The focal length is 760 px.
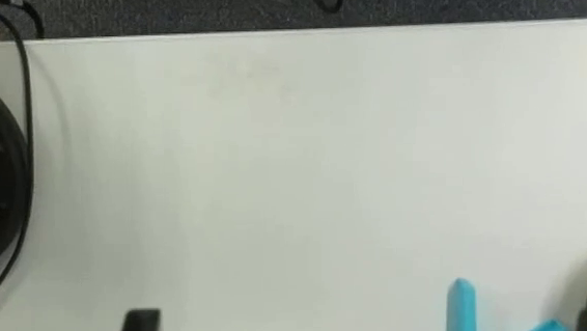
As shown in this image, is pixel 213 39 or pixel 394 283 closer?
pixel 213 39

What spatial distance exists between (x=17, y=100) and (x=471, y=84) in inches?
11.96

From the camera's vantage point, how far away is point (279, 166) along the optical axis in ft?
1.73

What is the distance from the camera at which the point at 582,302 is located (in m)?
0.55

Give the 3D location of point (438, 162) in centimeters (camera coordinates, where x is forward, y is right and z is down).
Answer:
(53.2, 9.7, -0.1)

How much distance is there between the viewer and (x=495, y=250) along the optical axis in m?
0.54

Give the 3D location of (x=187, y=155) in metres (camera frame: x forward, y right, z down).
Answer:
(0.524, -0.074, -0.007)

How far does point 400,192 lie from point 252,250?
0.362ft

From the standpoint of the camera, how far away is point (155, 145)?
0.52 meters

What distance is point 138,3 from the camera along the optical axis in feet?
4.04

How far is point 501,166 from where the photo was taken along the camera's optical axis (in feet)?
1.75

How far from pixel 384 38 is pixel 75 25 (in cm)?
84.1

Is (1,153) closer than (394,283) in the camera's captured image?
Yes

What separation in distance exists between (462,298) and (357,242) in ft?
0.27

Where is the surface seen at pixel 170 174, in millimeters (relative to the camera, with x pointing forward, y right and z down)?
(525, -86, 7)

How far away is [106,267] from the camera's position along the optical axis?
1.757 ft

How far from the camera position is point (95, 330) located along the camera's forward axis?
0.54 metres

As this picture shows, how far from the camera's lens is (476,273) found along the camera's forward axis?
54.6 cm

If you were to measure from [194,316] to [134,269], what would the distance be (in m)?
0.06

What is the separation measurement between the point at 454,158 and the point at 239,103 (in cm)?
15.1
